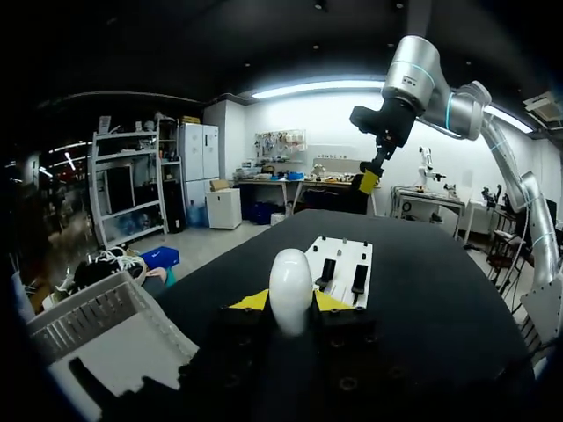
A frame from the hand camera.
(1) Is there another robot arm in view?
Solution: Yes, on the right.
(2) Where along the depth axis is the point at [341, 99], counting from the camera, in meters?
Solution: 2.79 meters
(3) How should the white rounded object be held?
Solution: Grip it gently but securely around its sides so it doesn't slip.
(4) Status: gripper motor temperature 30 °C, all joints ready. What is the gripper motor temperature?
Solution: The gripper motor temperature is 30 °C.
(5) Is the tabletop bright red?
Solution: No, it's dark.
